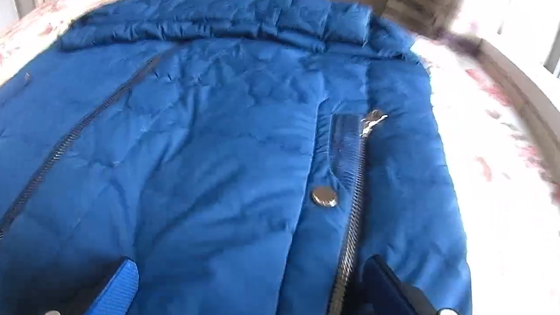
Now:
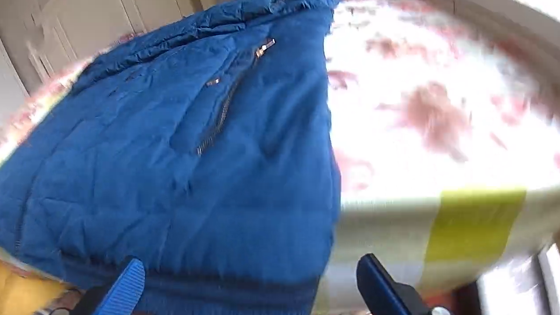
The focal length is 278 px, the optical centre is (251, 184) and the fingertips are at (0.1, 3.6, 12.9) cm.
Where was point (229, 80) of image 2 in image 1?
[347, 205]
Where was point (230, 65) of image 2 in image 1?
[334, 151]
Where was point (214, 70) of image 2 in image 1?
[309, 150]
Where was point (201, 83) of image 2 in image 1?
[299, 185]
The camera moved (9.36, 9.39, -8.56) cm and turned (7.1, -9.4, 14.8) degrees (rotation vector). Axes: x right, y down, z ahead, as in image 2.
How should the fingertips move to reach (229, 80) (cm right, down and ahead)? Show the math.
In image 1: (347, 205)
Lens distortion: small
Without the rotation = (347, 205) rotated by (-7.1, 9.4, -14.8) degrees = (410, 209)
Parallax in x = 410 - 229 = 181 px
Pixels from centre = 410 - 251 = 159 px
Depth = (focal length * move right - pixels from centre * move ahead) / parallax = (278 * 9.36 - 159 * (-8.56)) / 181 = (2602.08 - (-1361.04)) / 181 = 3963.12 / 181 = 21.9 cm
Right of the camera ~ -1.8 cm
Down from the camera ~ -8.6 cm
Offset = (right, down, depth) - fingertips = (-1.8, -8.6, 21.9) - (0.1, 3.6, 12.9) = (-1.9, -12.2, 9.0) cm
Between the fingers? no
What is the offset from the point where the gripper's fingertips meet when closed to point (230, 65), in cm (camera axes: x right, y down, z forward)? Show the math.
In image 1: (334, 151)
Lens distortion: small
Without the rotation = (334, 151) rotated by (-7.1, 9.4, -14.8) degrees = (377, 157)
Parallax in x = 377 - 230 = 147 px
Pixels from centre = 377 - 251 = 126 px
Depth = (focal length * move right - pixels from centre * move ahead) / parallax = (278 * 9.36 - 126 * (-8.56)) / 147 = (2602.08 - (-1078.56)) / 147 = 3680.64 / 147 = 25.0 cm
Right of the camera ~ -2.0 cm
Down from the camera ~ -11.4 cm
Offset = (right, down, depth) - fingertips = (-2.0, -11.4, 25.0) - (0.1, 3.6, 12.9) = (-2.1, -15.0, 12.1) cm
Between the fingers? no
